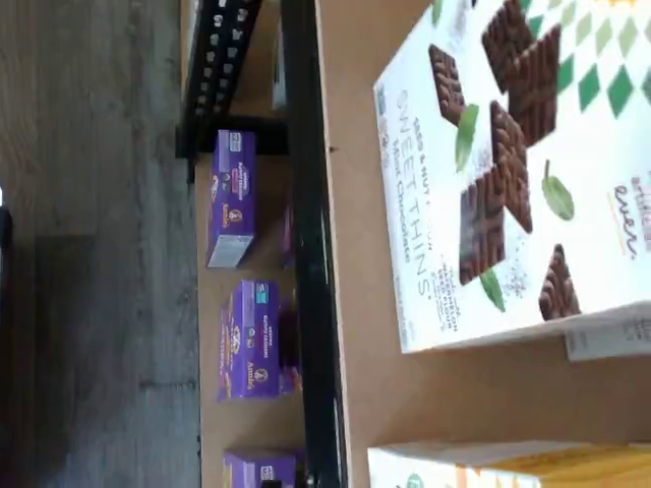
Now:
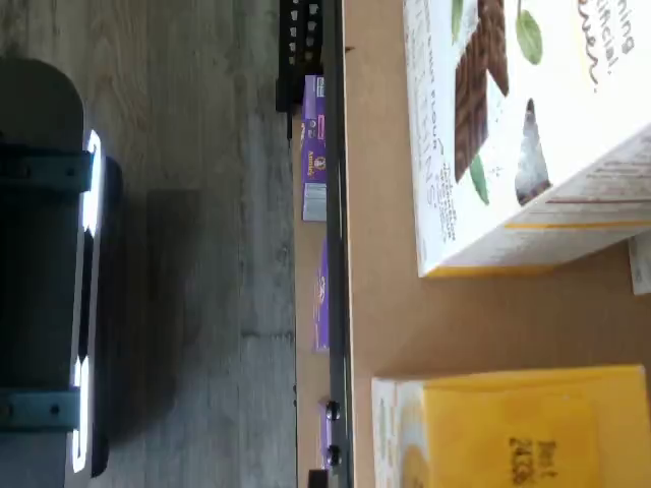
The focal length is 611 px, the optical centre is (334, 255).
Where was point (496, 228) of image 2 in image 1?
[511, 331]
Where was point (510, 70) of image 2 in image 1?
[533, 215]
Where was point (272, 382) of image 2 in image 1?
[172, 434]
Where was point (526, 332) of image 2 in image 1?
[491, 399]
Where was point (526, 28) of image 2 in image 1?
[555, 190]
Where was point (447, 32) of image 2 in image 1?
[448, 159]
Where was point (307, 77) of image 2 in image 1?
[220, 132]
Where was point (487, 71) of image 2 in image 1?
[505, 208]
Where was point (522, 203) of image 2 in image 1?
[546, 319]
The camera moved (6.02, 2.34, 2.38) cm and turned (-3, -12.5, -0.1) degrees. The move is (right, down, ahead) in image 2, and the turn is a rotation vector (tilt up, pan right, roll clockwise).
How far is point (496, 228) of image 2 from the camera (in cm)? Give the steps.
Match in image 1: (511, 331)
Lens distortion: small
With the camera's turn undone = (511, 331) rotated by (3, 12.5, 0.1) degrees = (666, 305)
Shift in x = 666 - 496 = 170 px
Pixels from centre = 666 - 334 = 332 px
Depth = (focal length * move right - pixels from centre * move ahead) / shift = (611 * 6.02 - 332 * 2.38) / 170 = (3678.22 - 790.16) / 170 = 2888.06 / 170 = 17.0 cm
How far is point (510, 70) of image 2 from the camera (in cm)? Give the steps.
Match in image 1: (533, 215)
Lens distortion: small
With the camera's turn undone = (533, 215) rotated by (3, 12.5, 0.1) degrees = (696, 177)
Shift in x = 696 - 510 = 186 px
Pixels from centre = 696 - 334 = 362 px
Depth = (focal length * move right - pixels from centre * move ahead) / shift = (611 * 6.02 - 362 * 2.38) / 186 = (3678.22 - 861.56) / 186 = 2816.66 / 186 = 15.1 cm
